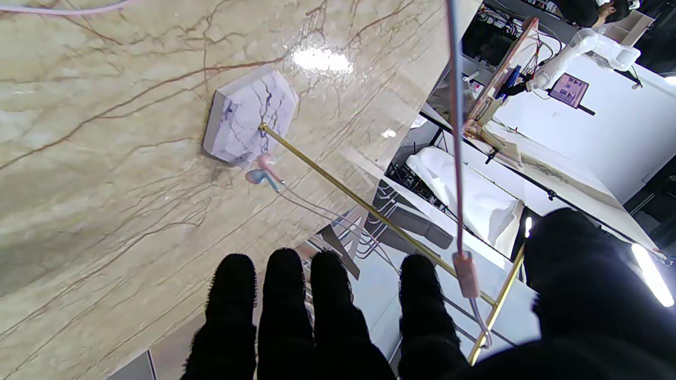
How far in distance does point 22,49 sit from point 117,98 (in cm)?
4.8

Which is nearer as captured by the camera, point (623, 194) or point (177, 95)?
point (177, 95)

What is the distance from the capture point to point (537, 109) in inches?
135.78

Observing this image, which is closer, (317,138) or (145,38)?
(145,38)

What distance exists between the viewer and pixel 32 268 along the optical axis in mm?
207

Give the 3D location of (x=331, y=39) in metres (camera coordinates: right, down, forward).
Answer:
(-0.006, -0.150, 0.312)

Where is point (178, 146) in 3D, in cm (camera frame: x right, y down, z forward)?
(-12.1, -3.3, 24.2)

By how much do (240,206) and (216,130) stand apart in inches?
5.33

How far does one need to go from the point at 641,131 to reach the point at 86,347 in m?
4.78

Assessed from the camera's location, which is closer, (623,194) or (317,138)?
(317,138)

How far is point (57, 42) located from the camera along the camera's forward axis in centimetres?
14.8

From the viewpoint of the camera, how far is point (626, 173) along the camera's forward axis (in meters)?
3.55

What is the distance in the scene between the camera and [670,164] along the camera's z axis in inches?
136.83

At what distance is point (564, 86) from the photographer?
2483mm

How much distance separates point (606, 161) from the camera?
3.53 metres

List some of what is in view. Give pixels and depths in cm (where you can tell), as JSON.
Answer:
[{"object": "earbud", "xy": [263, 173], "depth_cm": 36.3}, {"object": "cable", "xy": [458, 130]}]

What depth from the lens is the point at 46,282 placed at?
222 millimetres

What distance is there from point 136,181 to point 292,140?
175mm
